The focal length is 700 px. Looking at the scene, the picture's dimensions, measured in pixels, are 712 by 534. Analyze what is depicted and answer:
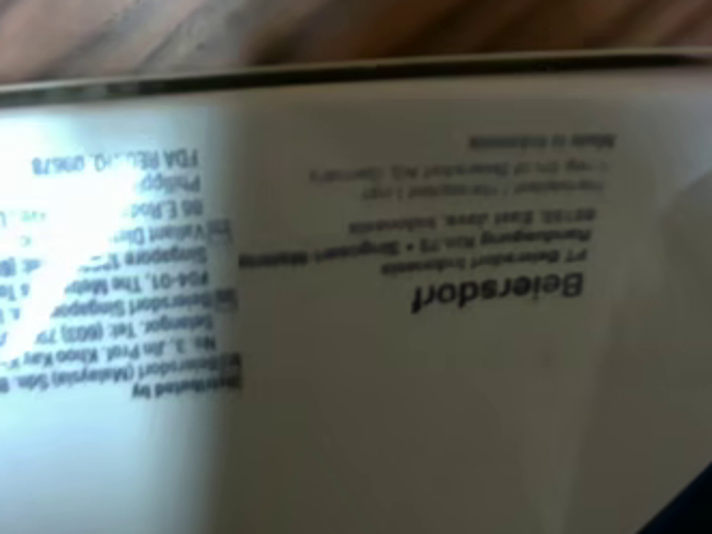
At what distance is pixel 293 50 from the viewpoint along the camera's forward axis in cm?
8.3

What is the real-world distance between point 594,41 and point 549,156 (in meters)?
0.041

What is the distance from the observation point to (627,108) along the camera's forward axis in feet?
0.169

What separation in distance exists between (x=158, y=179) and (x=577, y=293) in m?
0.033

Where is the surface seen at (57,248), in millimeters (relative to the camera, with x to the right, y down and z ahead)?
(-21, -1, 49)

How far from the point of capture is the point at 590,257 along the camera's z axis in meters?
0.055

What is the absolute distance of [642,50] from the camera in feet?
0.276

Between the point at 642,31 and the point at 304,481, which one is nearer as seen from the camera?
the point at 304,481

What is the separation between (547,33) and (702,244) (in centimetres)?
3.9

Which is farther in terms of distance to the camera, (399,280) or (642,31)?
(642,31)

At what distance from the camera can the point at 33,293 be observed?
1.94 inches

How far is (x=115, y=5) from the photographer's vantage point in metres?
0.080

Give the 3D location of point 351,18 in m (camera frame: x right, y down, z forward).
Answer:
(-0.001, -0.029, 0.082)

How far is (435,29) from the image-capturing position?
3.28 inches

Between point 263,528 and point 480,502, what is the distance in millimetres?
18

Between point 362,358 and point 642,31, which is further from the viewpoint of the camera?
point 642,31

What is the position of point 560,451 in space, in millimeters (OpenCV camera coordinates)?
(17, 15, 59)

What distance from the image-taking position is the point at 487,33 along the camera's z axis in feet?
0.275

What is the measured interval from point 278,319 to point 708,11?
2.58 inches

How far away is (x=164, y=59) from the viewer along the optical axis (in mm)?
83

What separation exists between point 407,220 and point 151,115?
20mm
